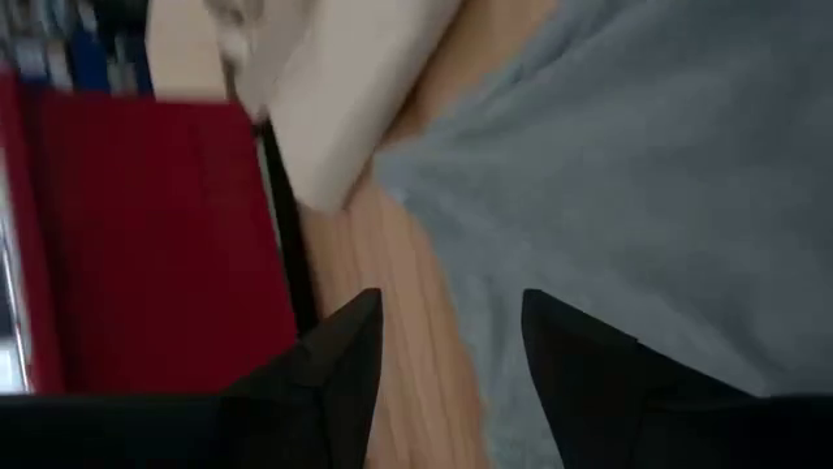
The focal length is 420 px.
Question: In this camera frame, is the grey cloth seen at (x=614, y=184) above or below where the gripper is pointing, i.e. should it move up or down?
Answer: up

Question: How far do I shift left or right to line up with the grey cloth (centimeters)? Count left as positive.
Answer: -7.7

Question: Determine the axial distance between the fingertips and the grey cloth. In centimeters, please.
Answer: 8.9

